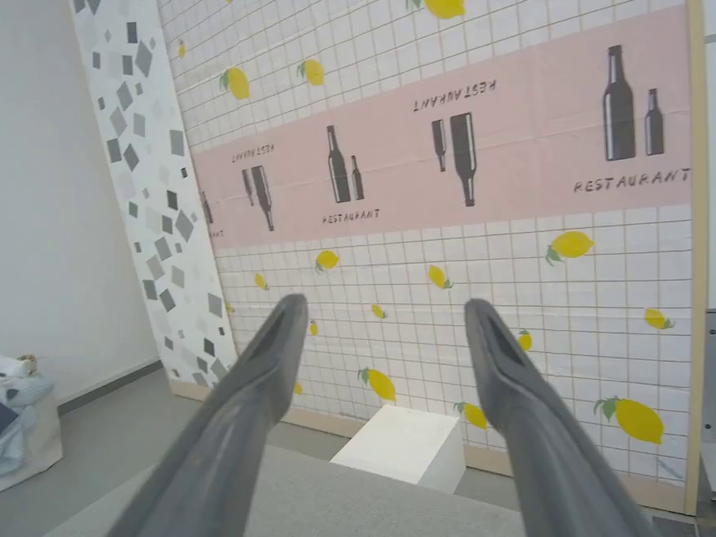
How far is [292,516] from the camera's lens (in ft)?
1.525

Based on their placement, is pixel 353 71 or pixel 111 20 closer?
pixel 353 71

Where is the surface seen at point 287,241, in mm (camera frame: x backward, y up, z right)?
(-1151, 77, -199)

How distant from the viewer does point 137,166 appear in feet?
4.830

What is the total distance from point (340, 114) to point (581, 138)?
52.5cm

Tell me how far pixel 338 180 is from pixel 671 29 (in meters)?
0.697

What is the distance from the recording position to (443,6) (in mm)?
773

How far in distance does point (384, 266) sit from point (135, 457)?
112.9 centimetres

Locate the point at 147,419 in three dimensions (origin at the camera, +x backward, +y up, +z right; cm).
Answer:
(-162.7, -61.3, -84.8)

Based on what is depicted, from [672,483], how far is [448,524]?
0.628 m

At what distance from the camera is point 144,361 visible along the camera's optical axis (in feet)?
6.911

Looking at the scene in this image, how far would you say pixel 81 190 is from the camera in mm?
1871

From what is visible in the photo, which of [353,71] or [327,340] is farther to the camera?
[327,340]

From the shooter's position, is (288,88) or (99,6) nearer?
(288,88)

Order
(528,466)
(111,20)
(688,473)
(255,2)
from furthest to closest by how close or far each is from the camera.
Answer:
(111,20), (255,2), (688,473), (528,466)

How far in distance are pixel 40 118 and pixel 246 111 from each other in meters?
1.263

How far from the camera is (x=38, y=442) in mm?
1399

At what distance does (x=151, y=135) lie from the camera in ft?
4.522

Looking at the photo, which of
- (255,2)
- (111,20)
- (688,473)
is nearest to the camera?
(688,473)

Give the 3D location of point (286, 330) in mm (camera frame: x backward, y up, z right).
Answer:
(-93, -14, -16)

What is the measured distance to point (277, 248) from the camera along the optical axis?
1.181 meters

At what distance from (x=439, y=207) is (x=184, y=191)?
2.957ft

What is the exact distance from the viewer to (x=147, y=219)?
59.67 inches
